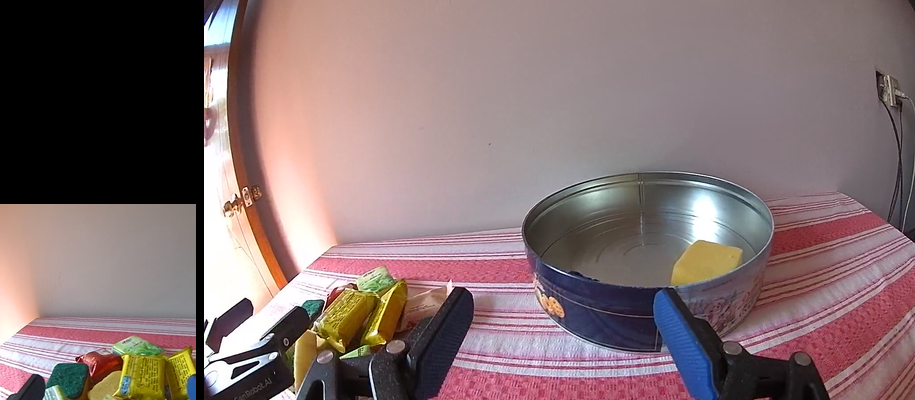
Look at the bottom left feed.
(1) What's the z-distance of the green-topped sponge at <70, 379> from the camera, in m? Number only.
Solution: 0.198
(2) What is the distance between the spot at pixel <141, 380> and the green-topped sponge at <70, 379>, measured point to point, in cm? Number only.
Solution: 9.1
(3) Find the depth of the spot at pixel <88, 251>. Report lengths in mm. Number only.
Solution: 425
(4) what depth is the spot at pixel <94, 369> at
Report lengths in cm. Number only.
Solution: 21.4
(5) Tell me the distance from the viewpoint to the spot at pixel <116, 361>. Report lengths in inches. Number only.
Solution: 8.9
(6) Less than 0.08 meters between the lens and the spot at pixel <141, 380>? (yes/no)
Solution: no
